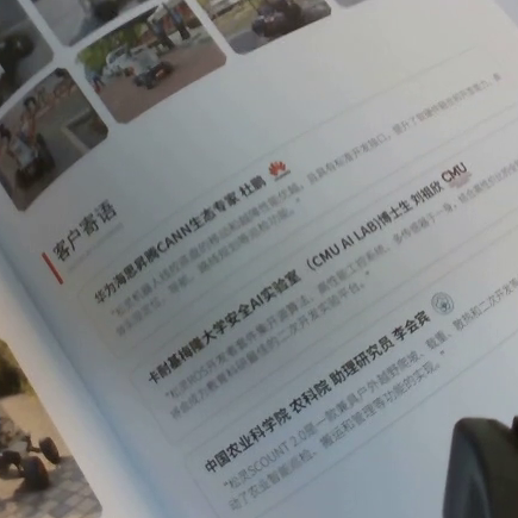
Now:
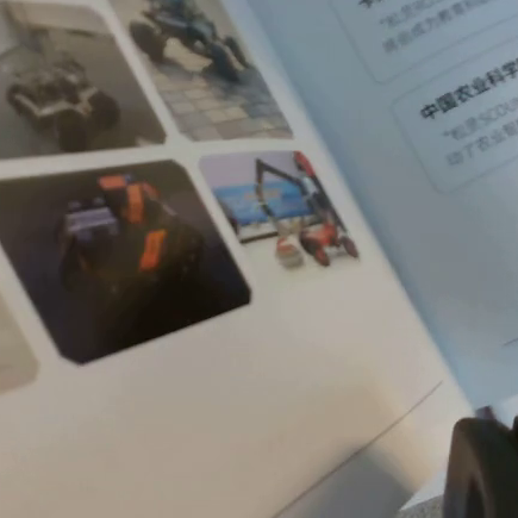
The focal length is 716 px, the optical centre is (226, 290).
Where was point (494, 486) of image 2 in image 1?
on the gripper
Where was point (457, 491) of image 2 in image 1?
on the gripper
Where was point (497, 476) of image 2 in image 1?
on the gripper
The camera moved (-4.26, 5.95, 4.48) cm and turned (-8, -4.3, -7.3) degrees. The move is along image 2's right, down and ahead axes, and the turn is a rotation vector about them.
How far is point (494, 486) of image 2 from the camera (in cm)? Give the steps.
Same point in image 1: it moves with the camera, so can't triangulate
Estimated depth ~ 8.8 cm
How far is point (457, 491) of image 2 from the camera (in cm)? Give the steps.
Same point in image 1: it moves with the camera, so can't triangulate
Estimated depth ~ 10.8 cm
